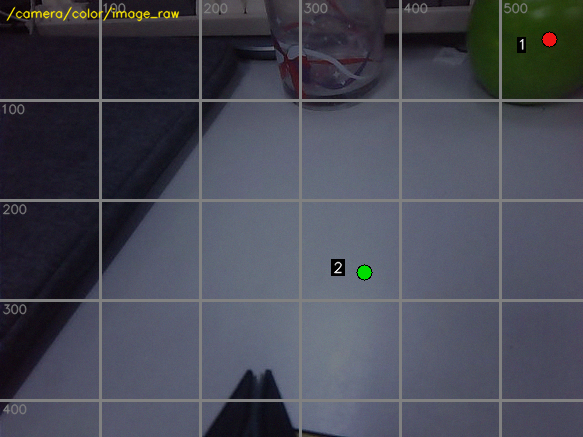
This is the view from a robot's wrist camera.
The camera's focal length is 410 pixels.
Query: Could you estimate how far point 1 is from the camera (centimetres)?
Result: 21.8 centimeters
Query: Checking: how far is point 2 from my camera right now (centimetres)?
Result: 19.4 centimeters
